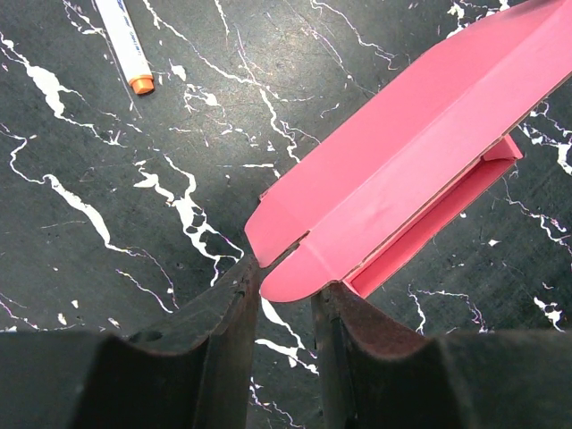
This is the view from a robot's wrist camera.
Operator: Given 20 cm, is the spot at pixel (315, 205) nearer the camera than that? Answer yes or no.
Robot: yes
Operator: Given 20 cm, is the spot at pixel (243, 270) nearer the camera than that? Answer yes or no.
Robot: yes
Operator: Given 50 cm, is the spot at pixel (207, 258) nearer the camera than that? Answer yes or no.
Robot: yes
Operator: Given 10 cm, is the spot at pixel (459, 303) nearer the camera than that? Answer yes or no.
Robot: no
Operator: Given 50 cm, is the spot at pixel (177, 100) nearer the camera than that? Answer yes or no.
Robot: yes
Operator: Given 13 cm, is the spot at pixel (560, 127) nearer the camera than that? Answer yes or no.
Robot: no
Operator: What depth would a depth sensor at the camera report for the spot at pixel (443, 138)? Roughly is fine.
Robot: 12 cm
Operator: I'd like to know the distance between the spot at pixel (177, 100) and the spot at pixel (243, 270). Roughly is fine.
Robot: 13 cm
